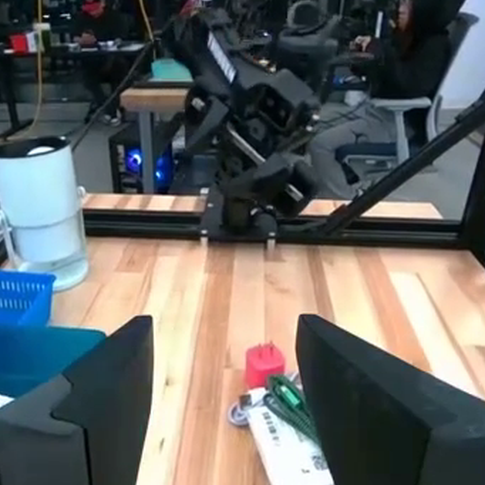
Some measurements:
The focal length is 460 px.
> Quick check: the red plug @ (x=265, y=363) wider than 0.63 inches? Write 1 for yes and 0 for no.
1
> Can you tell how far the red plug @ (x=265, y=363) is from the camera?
About 18 inches.
